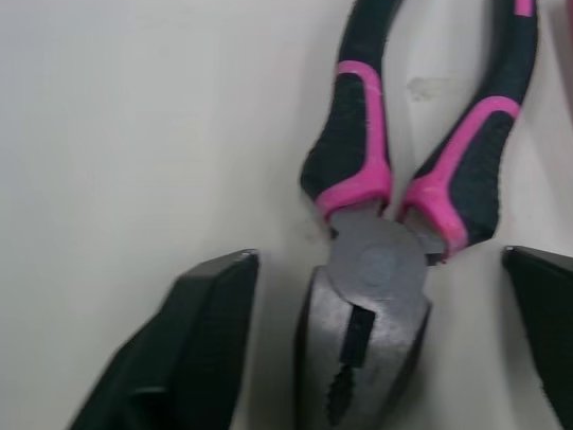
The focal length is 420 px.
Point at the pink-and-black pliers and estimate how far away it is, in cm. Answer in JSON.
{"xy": [368, 306], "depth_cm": 7.8}
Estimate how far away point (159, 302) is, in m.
0.093
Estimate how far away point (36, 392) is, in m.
0.086
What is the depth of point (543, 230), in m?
0.099
